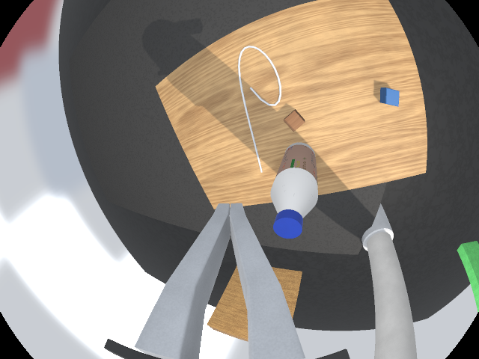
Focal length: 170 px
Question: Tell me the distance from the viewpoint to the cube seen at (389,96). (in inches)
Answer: 7 inches

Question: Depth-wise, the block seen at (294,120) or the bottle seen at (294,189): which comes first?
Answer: the bottle

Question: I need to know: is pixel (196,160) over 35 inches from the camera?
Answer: no

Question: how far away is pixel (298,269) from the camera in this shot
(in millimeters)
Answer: 1589 millimeters

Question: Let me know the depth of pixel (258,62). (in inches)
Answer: 10 inches

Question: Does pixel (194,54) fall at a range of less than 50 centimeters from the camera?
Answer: yes

